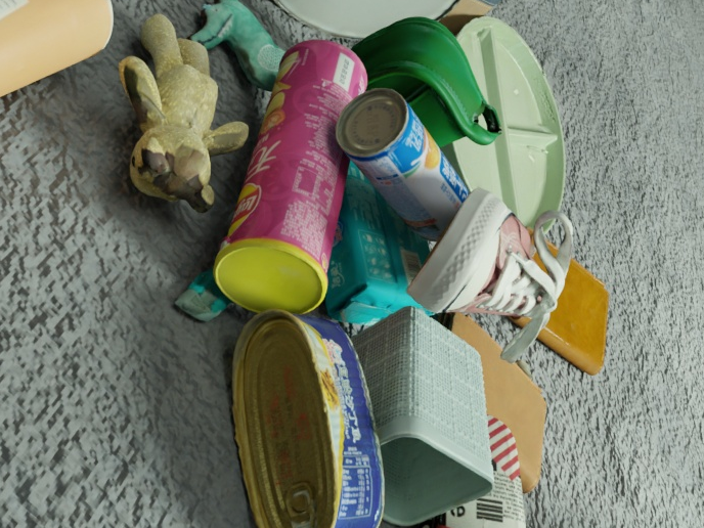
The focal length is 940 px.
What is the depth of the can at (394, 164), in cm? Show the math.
Edges: (351, 101), (451, 222)
True size parallel to the image plane ≈ 11.1 cm
Size in the image = √((451 − 351)² + (222 − 101)²) = 157 px
Depth = focal length × true size ÷ size in the image = 940 × 11.1 ÷ 157 = 66.5 cm
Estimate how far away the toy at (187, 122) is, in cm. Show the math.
Edges: (164, 15), (164, 200)
True size parallel to the image plane ≈ 12.3 cm
Size in the image = 200 − 15 = 185 px
Depth = focal length × true size ÷ size in the image = 940 × 12.3 ÷ 185 = 62.5 cm
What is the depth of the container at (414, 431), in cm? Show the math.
Edges: (405, 307), (442, 514)
True size parallel to the image plane ≈ 14.3 cm
Size in the image = √((442 − 405)² + (514 − 307)²) = 210 px
Depth = focal length × true size ÷ size in the image = 940 × 14.3 ÷ 210 = 64.0 cm
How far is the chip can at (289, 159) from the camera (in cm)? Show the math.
Edges: (315, 39), (261, 312)
True size parallel to the image plane ≈ 19.3 cm
Size in the image = √((315 − 261)² + (312 − 39)²) = 278 px
Depth = focal length × true size ÷ size in the image = 940 × 19.3 ÷ 278 = 65.3 cm
